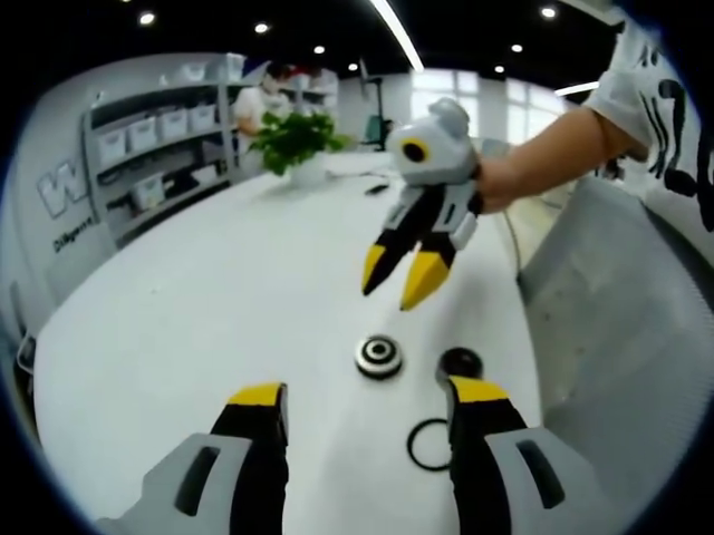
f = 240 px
What depth does the camera see the point at (189, 161) at? Use meters.
The estimated depth of the point at (189, 161) from the camera is 1.887 m.

Where along the depth axis is the point at (449, 86), counting from the camera? Use meters.
The point at (449, 86) has a depth from the camera of 3.396 m.

Which object lies further away from the lens, the point at (242, 242) or the point at (421, 128)?
Checking the point at (242, 242) against the point at (421, 128), the farther from the camera turns out to be the point at (242, 242).

